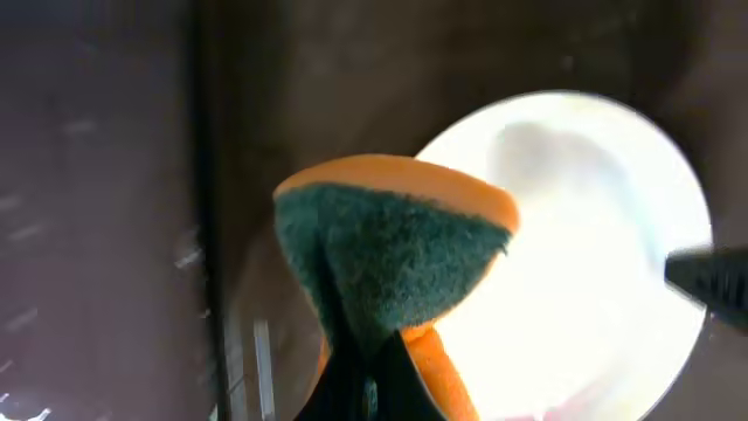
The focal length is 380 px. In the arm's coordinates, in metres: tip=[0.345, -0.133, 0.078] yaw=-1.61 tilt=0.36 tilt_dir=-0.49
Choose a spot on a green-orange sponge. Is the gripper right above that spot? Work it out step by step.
Green-orange sponge: pixel (392, 253)
Going straight down, the gripper lands at: (344, 260)
Error right in the image ≈ 0.004 m
Error up in the image ≈ 0.025 m
Image right, in the arm's axes = (cos(yaw), sin(yaw)) = (cos(-1.61), sin(-1.61)) = (-0.039, -0.999)
Image up, in the arm's axes = (-sin(yaw), cos(yaw)) = (0.999, -0.039)
Move = error right * image right + error up * image up = 0.004 * (-0.039, -0.999) + 0.025 * (0.999, -0.039) = (0.025, -0.005) m
Target = tip + move = (0.345, -0.133) + (0.025, -0.005) = (0.370, -0.138) m
Distance to move = sqrt(0.025^2 + (-0.005)^2) = 0.025 m
Lined up (within 0.02 m)? 0.025 >= 0.02, so no
